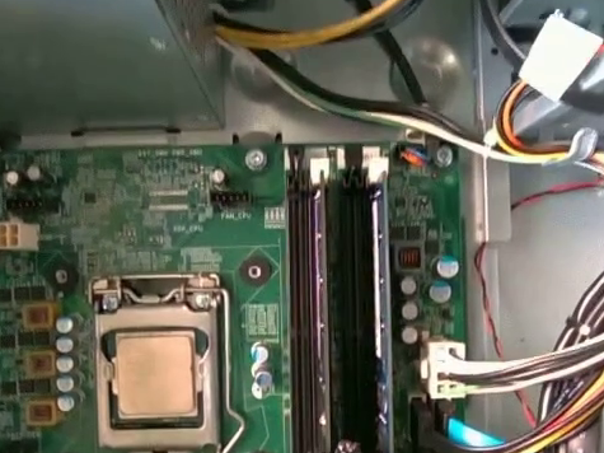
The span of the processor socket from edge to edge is 3.0 cm.
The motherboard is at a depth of 19.6 cm.
